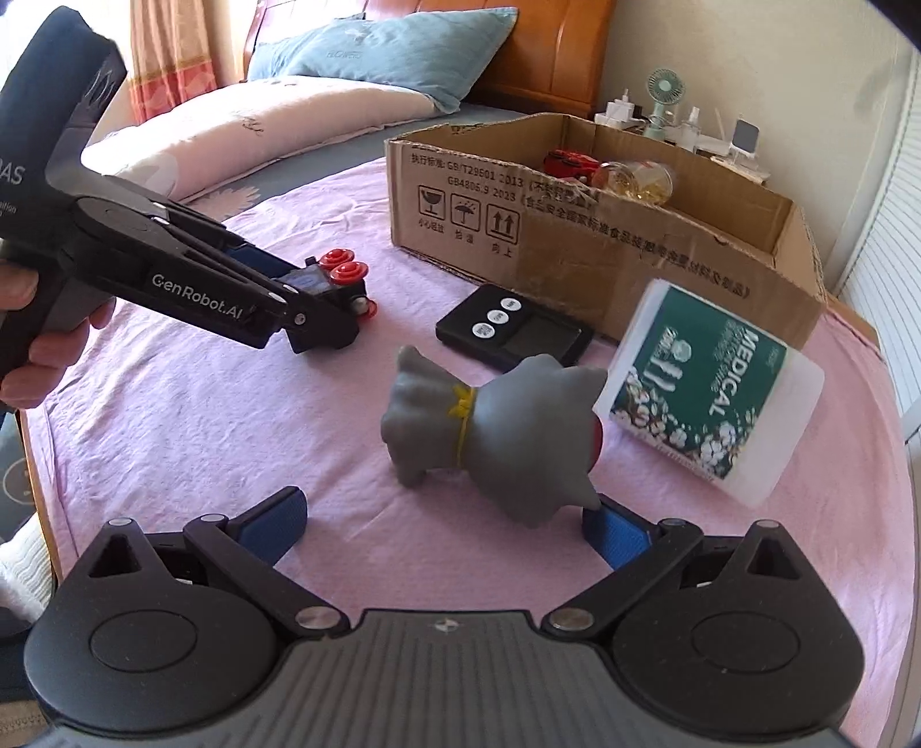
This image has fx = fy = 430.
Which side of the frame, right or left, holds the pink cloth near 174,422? left
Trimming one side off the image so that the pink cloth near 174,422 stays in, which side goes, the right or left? right
